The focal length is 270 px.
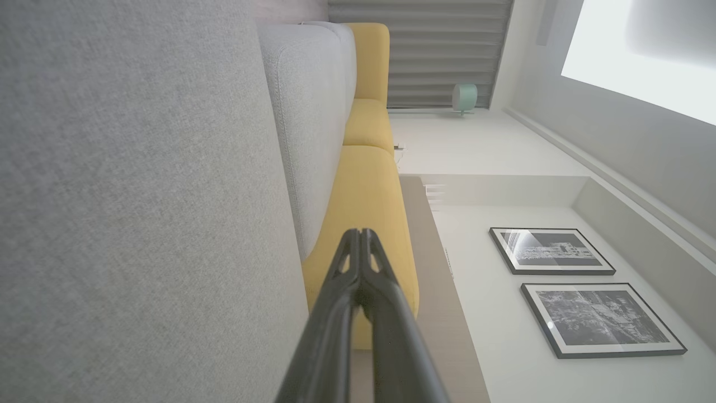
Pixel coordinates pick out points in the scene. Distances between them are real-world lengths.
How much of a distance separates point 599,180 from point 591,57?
110.2 centimetres

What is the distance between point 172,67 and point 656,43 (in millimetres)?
2747

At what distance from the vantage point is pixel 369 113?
7.360 ft

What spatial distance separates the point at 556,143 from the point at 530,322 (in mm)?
2000

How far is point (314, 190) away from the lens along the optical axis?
718mm

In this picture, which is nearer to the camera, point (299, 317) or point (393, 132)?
point (299, 317)

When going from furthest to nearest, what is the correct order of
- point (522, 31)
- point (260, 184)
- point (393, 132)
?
point (522, 31) → point (393, 132) → point (260, 184)

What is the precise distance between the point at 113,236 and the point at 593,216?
8.476 ft

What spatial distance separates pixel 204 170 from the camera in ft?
0.652

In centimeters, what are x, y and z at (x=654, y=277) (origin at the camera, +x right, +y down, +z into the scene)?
(170.9, 36.8, 149.0)

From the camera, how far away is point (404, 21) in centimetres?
313.0

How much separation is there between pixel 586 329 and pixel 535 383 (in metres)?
0.424

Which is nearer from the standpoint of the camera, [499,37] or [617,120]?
[617,120]

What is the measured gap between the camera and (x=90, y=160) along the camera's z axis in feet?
0.386

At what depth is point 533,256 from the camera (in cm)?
167.5

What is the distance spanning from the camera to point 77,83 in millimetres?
110

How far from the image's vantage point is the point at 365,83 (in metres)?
2.645

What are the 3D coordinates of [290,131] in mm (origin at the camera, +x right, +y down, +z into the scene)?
(-140, -170, 567)

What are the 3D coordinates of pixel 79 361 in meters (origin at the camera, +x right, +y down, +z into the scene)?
(-0.125, 0.066, 0.115)

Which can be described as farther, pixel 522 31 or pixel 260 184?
pixel 522 31

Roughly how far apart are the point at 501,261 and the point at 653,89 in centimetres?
154.1

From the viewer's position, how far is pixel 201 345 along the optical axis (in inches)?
7.86

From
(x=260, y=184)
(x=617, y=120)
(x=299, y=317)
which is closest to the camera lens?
(x=260, y=184)
